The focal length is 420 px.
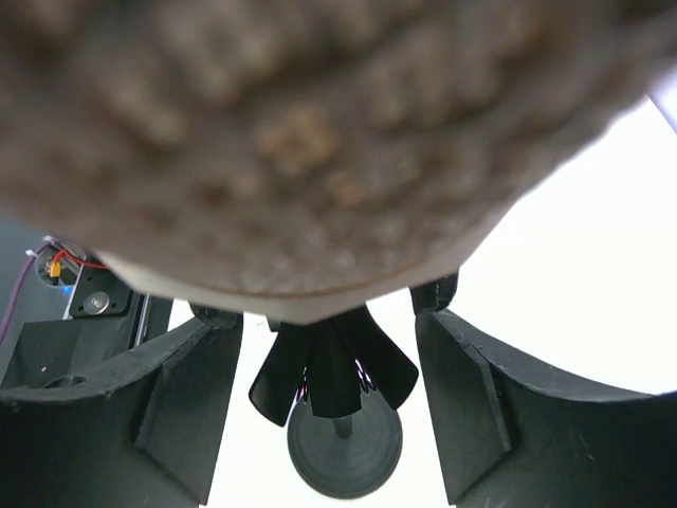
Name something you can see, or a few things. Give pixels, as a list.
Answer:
- microphone [318,138]

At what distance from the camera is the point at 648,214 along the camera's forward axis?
1.726 feet

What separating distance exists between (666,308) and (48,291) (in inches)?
28.67

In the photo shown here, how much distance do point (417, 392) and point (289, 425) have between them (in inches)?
5.21

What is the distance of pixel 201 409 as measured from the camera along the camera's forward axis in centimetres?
10.3

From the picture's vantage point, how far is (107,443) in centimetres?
6.1

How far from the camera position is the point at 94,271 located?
518 millimetres

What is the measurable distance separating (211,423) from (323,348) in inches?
1.52

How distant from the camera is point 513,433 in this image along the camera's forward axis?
2.68 inches

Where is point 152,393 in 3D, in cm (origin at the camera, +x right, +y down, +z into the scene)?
(-3.4, 2.6, 7.6)

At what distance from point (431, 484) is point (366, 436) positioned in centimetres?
7.0

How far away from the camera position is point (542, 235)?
1.699 ft

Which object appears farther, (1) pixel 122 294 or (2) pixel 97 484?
(1) pixel 122 294

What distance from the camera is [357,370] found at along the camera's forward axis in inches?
5.30

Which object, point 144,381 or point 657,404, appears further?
point 144,381

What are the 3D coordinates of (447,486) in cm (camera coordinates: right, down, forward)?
(2.9, 6.0, 10.7)

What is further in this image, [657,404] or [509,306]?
[509,306]

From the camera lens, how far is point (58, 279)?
0.52m
